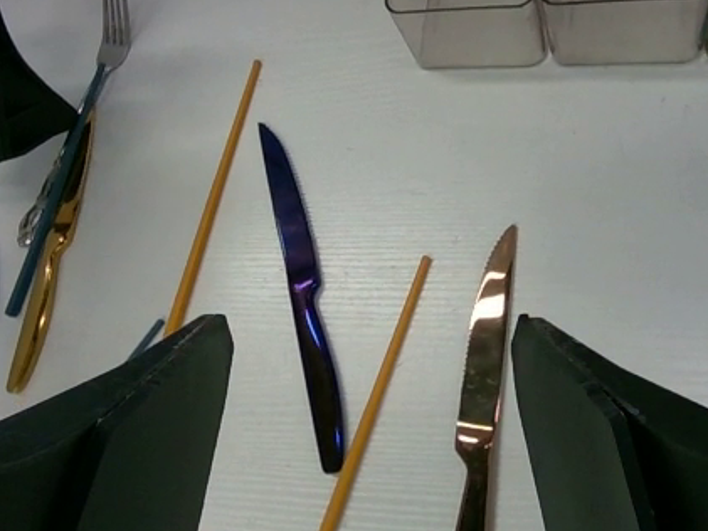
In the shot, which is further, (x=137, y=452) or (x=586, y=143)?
(x=586, y=143)

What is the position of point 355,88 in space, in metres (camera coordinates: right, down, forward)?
(0.001, -0.108, 0.400)

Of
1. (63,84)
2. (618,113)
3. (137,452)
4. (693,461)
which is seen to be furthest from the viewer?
(63,84)

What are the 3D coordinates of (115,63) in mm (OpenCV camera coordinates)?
(-172, -147, 475)

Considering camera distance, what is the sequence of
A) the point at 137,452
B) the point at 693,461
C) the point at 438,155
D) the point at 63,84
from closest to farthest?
1. the point at 693,461
2. the point at 137,452
3. the point at 438,155
4. the point at 63,84

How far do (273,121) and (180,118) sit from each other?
0.235 feet

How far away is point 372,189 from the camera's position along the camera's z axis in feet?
1.244

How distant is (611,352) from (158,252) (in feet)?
0.896

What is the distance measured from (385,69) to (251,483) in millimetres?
249

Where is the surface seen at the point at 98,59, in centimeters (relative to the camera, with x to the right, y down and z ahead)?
(-18.6, -15.0, 47.7)

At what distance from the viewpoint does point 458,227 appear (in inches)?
14.00

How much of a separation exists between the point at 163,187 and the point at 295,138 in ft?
0.314

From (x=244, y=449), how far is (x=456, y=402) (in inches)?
4.76

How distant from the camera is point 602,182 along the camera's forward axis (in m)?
0.334

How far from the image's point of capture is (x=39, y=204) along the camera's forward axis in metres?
0.468

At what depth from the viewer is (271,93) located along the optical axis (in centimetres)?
42.1

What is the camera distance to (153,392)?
0.103 metres

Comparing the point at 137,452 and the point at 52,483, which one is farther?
the point at 137,452

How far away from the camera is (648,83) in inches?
13.29

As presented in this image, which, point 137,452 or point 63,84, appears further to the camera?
point 63,84

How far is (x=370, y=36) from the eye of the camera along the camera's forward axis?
40.5 cm

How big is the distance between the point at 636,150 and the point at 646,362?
0.107m

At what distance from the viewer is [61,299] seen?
44.1 cm
